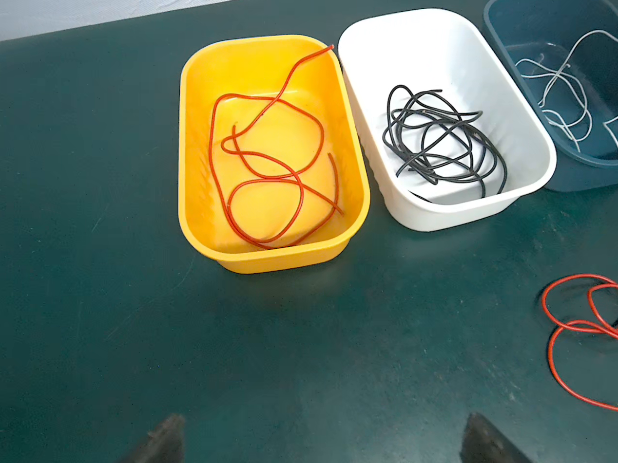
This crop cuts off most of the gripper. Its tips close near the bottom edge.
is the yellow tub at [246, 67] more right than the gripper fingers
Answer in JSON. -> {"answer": false}
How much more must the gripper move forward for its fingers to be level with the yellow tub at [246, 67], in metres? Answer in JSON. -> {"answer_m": 0.363}
